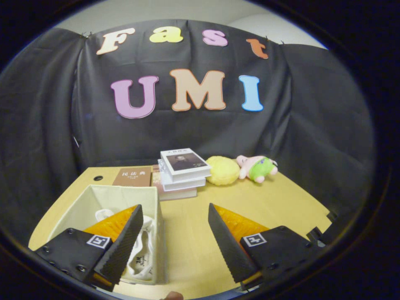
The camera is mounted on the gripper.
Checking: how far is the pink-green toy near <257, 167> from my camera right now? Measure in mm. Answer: Approx. 612 mm
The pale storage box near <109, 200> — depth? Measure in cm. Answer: Approx. 28.2 cm
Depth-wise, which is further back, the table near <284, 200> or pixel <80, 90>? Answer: Pixel <80, 90>
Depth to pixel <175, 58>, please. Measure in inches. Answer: Approx. 26.9 in
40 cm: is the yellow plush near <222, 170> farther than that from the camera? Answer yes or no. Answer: Yes
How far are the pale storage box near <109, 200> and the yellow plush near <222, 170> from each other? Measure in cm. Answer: Approx. 44.5 cm
